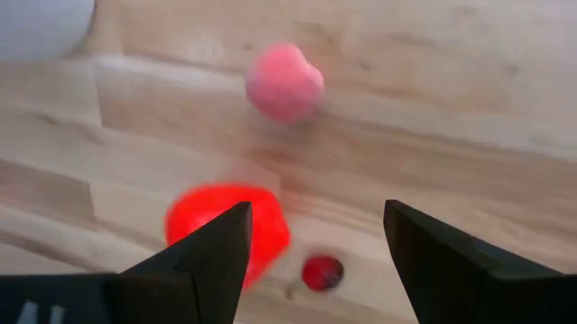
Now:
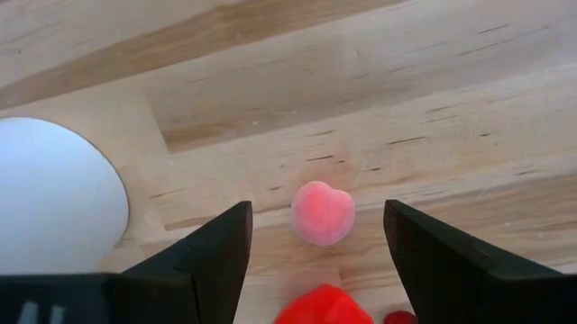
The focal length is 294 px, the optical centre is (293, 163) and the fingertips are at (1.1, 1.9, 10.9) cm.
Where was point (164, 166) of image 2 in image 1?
out of view
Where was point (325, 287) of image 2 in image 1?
[262, 191]
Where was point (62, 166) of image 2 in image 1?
out of view
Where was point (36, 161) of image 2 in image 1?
out of view
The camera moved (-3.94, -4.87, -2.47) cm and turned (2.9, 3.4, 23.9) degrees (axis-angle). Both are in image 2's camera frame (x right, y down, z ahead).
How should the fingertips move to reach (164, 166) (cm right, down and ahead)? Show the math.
In image 1: out of view, so can't triangulate
Estimated depth ≈ 16.6 cm
Right of the camera = (x − centre x) × depth / focal length = (164 − 293) × 16.6 / 294 = -7.3 cm
Down from the camera = (y − centre y) × depth / focal length = (166 − 163) × 16.6 / 294 = 0.2 cm
From the fingertips = (right, down, depth) − fingertips = (-7.3, 0.2, 16.6) − (1.1, 1.9, 10.9) = (-8.4, -1.7, 5.7) cm
Between the fingers? no
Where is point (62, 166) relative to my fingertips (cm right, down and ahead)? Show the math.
In image 1: out of view, so can't triangulate
Estimated depth ≈ 15.4 cm
Right of the camera ≈ -12.3 cm
Down from the camera ≈ 0.2 cm
From the fingertips = (right, down, depth) − fingertips = (-12.3, 0.2, 15.4) − (1.1, 1.9, 10.9) = (-13.4, -1.7, 4.5) cm
Between the fingers? no
